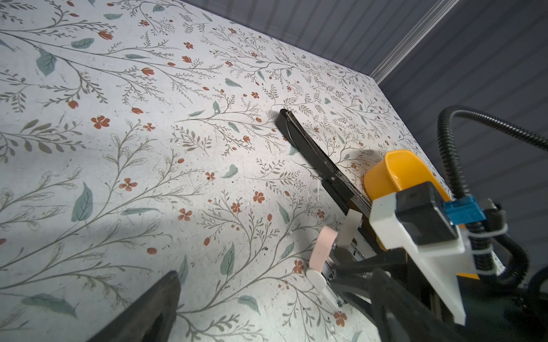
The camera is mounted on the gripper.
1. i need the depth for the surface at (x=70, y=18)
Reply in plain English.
In this image, the depth of the surface at (x=70, y=18) is roughly 26.0 centimeters.
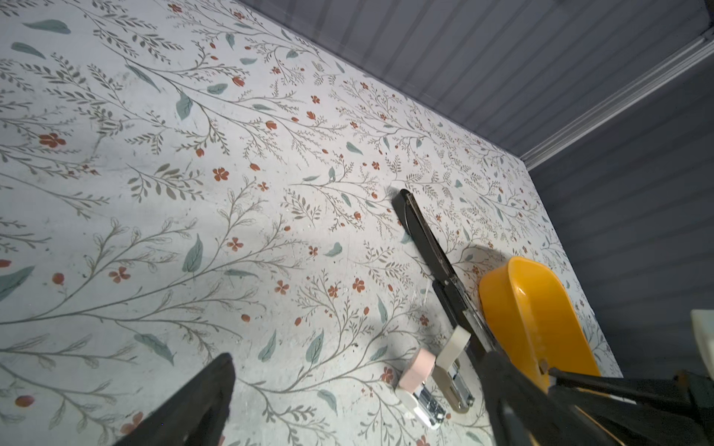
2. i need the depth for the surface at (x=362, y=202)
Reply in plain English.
In this image, the depth of the surface at (x=362, y=202) is roughly 36.9 centimeters.
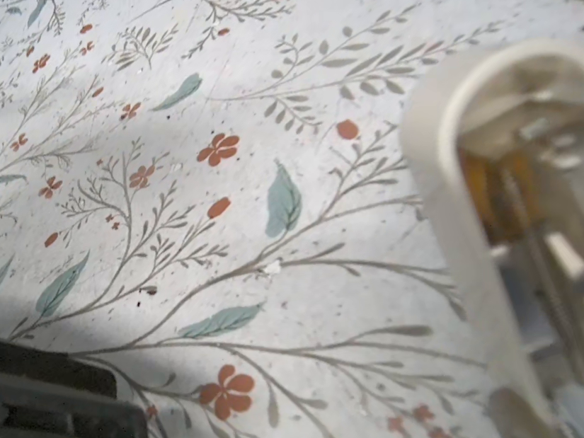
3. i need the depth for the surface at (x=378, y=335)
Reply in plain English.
In this image, the depth of the surface at (x=378, y=335) is roughly 13.8 centimeters.
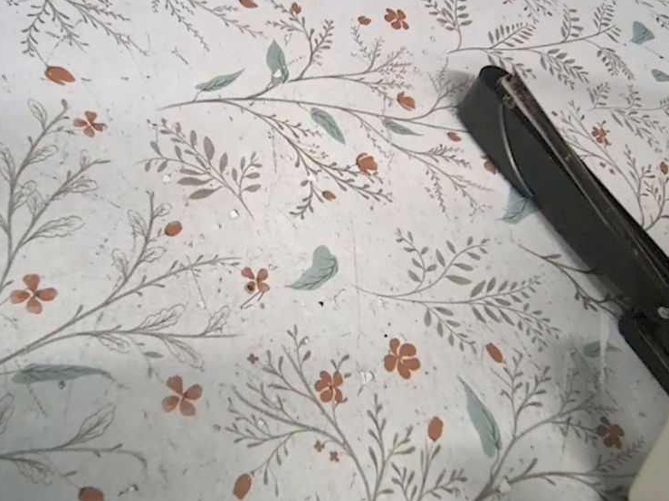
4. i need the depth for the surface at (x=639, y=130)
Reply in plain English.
In this image, the depth of the surface at (x=639, y=130) is roughly 40.9 centimeters.
